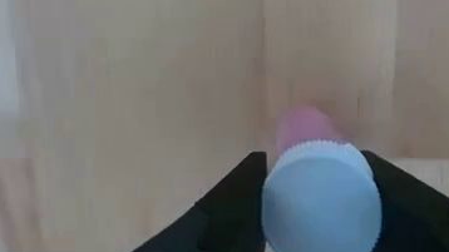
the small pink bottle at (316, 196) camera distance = 0.083 m
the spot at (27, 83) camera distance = 0.167 m
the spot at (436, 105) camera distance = 0.142 m
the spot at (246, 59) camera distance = 0.150 m
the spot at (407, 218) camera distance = 0.071 m
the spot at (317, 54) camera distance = 0.145 m
